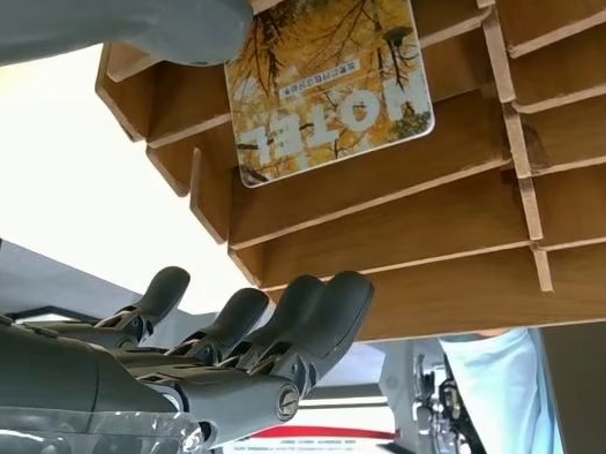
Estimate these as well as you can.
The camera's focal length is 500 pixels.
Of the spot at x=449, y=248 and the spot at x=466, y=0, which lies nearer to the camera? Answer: The spot at x=466, y=0.
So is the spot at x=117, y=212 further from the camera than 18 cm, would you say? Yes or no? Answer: Yes.
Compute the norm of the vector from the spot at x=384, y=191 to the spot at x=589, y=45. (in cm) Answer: 6.4 cm.
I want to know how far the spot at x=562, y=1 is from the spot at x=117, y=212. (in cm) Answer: 34.6 cm.
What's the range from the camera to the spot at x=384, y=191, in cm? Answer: 16.4 cm.
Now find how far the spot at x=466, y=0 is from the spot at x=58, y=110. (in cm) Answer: 23.5 cm.
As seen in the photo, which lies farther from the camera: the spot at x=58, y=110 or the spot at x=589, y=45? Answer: The spot at x=58, y=110.
